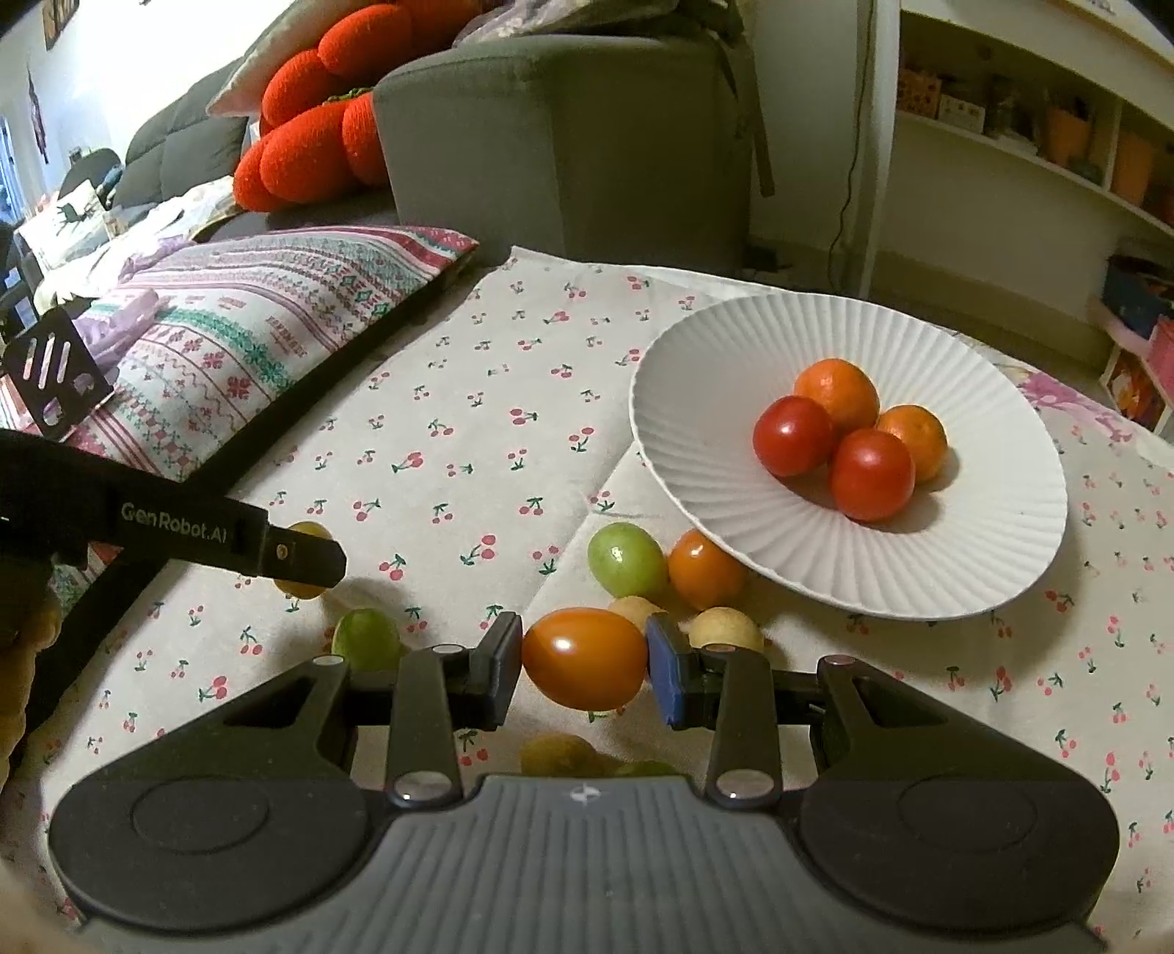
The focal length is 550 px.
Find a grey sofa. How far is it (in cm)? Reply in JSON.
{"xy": [549, 131], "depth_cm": 33.6}
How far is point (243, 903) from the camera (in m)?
0.032
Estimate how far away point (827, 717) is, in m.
0.077
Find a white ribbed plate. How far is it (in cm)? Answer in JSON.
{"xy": [696, 381], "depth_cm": 25.6}
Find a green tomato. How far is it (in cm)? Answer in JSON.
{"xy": [624, 558], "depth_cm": 20.4}
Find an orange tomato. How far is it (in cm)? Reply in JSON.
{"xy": [587, 657], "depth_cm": 13.0}
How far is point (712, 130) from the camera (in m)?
0.587
